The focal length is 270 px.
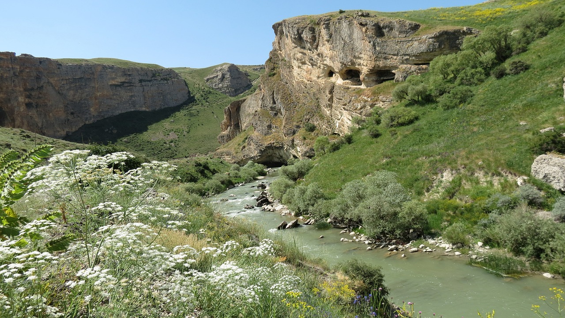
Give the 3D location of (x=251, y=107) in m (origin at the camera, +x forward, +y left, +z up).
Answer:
(79.31, 9.06, 15.03)

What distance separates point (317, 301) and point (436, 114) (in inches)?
906

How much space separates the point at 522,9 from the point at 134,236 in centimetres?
4816

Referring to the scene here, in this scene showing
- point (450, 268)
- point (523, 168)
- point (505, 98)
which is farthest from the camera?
point (505, 98)

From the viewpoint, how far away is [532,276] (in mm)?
8812

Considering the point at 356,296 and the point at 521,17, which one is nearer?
the point at 356,296

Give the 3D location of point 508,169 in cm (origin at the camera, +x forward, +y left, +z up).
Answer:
(1337, -1108, -52)

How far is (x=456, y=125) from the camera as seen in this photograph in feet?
66.1

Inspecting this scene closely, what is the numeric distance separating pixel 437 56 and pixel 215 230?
35071mm

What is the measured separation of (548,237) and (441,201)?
5.29 m

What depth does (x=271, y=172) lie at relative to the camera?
57.3 metres

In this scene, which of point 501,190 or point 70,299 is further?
point 501,190

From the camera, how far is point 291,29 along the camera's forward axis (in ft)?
190

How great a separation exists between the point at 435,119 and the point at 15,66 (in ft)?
361

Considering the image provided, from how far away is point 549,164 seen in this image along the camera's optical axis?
469 inches

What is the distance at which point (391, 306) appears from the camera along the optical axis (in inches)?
290

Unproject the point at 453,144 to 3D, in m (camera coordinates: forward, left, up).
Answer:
(17.83, -11.22, 0.92)

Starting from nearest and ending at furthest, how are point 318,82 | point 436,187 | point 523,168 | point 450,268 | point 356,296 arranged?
point 356,296
point 450,268
point 523,168
point 436,187
point 318,82

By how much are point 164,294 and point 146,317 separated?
34 centimetres

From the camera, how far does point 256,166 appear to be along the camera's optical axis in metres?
55.6

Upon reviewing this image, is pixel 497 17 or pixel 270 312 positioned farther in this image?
pixel 497 17

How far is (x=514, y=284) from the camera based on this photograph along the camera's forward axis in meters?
8.55

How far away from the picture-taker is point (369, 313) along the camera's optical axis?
625 cm
